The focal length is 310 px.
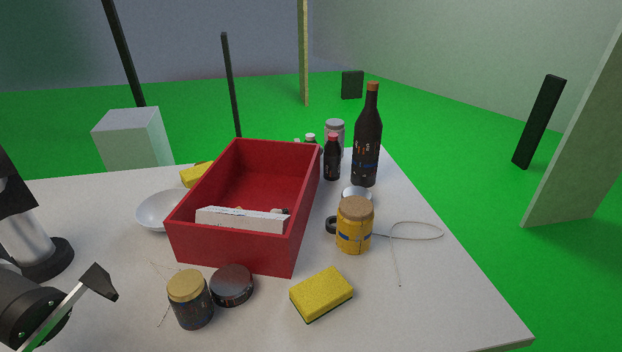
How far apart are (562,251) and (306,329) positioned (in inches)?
82.40

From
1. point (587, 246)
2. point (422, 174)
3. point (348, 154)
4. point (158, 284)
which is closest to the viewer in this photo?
point (158, 284)

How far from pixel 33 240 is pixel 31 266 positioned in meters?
0.063

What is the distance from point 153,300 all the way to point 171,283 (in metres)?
0.129

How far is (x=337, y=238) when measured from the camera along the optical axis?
706 mm

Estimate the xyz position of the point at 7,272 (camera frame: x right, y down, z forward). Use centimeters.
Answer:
(-35.7, 11.4, 36.7)

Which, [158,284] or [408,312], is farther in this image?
[158,284]

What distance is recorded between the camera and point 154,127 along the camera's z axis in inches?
80.37

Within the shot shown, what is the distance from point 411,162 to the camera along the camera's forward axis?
9.232 ft

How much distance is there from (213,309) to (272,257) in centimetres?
14.2

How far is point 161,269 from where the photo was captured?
0.679 metres

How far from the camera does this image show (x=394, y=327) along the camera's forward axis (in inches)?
22.29

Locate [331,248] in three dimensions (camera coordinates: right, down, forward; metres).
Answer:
(0.047, 0.168, 0.726)

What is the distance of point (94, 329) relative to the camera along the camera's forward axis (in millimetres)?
567

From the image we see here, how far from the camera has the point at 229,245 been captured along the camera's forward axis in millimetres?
629

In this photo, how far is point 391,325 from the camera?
0.570 meters

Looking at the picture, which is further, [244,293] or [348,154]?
[348,154]
